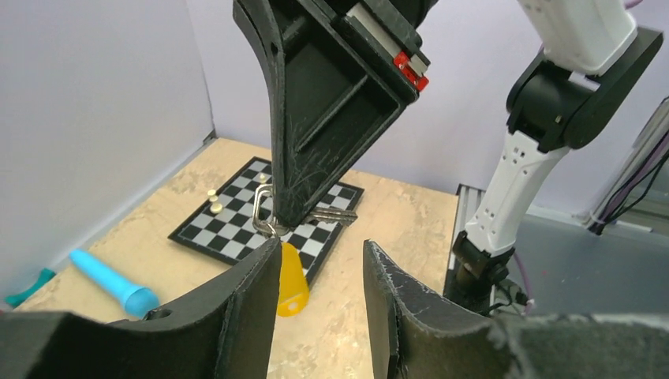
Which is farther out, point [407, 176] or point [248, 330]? point [407, 176]
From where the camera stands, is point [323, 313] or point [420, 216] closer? point [323, 313]
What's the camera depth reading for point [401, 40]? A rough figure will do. 15 cm
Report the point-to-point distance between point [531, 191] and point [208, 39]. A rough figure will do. 82 cm
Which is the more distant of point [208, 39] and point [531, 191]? point [208, 39]
